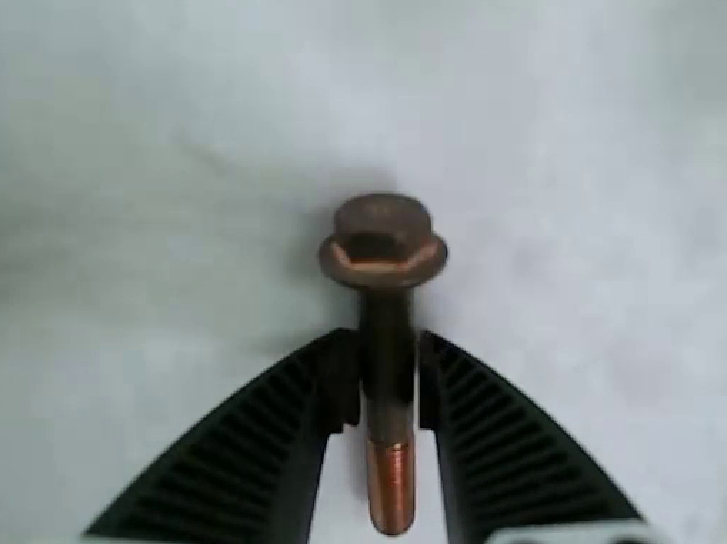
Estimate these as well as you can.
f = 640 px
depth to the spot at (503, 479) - 9 centimeters.
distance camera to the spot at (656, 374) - 13 centimeters.
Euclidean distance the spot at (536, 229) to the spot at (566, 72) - 3 centimeters.
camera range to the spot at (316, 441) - 11 centimeters.
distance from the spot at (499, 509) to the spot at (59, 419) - 10 centimeters.
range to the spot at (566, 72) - 10 centimeters.
